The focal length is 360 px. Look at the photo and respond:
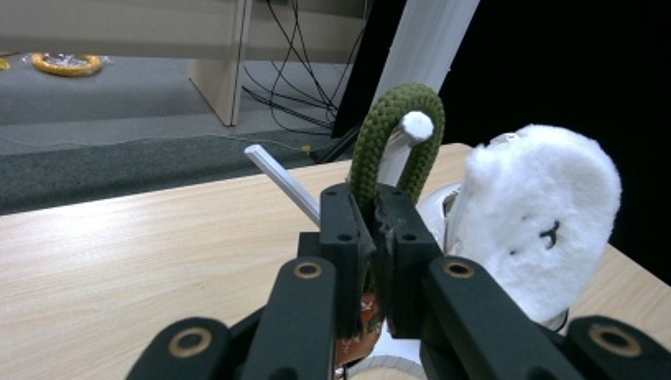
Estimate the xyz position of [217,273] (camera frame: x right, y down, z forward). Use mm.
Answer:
(-97, 69, 293)

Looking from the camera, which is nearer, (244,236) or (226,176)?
(244,236)

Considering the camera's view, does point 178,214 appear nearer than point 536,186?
No

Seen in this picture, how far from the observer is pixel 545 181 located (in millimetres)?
233

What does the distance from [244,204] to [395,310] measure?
0.303 meters

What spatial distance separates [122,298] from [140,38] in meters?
1.295

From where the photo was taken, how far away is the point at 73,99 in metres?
1.546

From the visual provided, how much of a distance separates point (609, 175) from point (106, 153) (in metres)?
1.525

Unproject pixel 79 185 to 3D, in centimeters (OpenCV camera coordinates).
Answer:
(-86.4, -1.7, 118.7)

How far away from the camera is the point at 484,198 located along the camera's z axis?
0.218m

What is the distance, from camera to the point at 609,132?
86.5 cm

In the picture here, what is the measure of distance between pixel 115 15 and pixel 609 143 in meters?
1.512

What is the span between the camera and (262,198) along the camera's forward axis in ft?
1.250

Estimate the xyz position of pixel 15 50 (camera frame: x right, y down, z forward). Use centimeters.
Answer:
(-100.6, -44.0, 110.2)

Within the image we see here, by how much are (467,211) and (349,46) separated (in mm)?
1685

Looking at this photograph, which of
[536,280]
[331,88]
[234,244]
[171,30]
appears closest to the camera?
[536,280]

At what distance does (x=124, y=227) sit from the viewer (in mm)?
302

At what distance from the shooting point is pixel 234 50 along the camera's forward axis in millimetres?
1447

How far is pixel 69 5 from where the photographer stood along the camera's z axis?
109.9 cm

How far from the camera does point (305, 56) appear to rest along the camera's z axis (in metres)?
1.639

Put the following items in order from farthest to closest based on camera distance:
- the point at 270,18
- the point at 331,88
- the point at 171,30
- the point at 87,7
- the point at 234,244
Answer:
the point at 331,88 > the point at 270,18 > the point at 171,30 > the point at 87,7 > the point at 234,244

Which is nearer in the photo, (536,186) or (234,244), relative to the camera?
(536,186)

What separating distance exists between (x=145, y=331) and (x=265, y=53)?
1486mm
